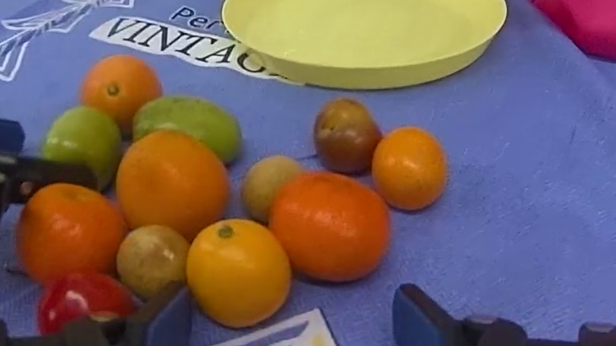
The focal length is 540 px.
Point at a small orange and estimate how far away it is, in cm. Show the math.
Location: (237, 272)
Opposite edges: (214, 224), (263, 321)
Apparent span = sqrt((263 - 214)^2 + (321 - 224)^2) = 109 px
Real span ≈ 3.6 cm
Distance from the camera = focal length * real span / apparent span = 540 * 3.6 / 109 = 17.8 cm
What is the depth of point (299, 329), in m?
0.175
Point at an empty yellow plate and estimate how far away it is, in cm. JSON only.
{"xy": [359, 78], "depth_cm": 29.4}
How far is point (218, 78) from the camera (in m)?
0.326
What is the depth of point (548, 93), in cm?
28.4
